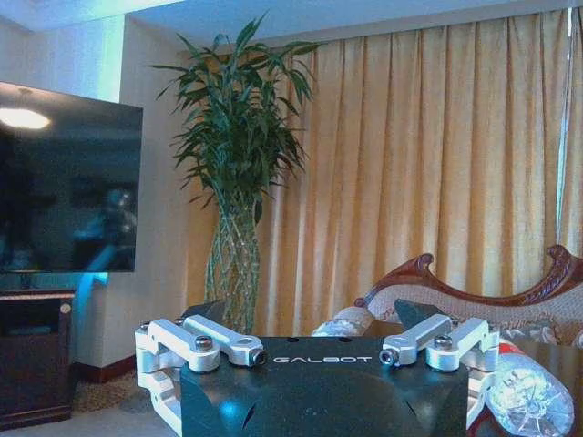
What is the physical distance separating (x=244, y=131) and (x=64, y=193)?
3.276ft

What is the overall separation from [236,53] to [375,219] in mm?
1326

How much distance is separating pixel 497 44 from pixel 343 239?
5.082 ft

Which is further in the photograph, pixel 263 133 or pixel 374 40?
pixel 374 40

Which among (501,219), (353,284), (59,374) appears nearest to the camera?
(59,374)

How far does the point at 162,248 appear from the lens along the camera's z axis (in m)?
2.603

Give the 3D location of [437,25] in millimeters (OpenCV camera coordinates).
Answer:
(921, -1266, 2266)

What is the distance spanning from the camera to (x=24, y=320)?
166.7 centimetres

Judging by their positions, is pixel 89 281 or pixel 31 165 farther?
pixel 89 281

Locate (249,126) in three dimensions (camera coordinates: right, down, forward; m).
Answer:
(-0.236, -0.517, 1.906)

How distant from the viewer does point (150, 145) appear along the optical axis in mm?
2445

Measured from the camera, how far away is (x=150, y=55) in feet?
7.901

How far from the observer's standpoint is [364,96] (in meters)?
2.452

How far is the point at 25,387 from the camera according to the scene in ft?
5.516

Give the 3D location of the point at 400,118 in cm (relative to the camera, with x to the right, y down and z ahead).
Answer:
(70.9, -69.2, 236.7)

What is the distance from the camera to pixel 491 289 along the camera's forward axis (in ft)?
7.037

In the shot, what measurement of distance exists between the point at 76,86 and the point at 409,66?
86.15 inches

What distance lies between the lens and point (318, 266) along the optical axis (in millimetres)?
2521

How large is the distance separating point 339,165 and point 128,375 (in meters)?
1.955

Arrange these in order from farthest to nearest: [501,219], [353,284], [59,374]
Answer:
[353,284] → [501,219] → [59,374]

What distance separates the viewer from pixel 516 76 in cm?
214.6

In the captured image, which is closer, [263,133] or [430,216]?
[263,133]

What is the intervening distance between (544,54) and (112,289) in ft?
9.708
